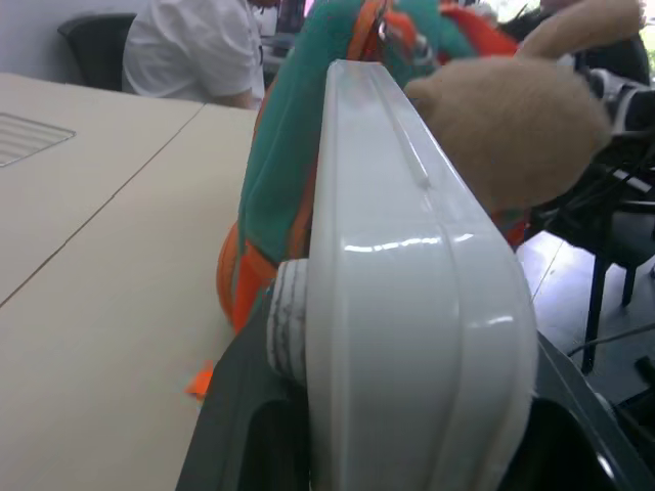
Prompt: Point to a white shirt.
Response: (193, 52)

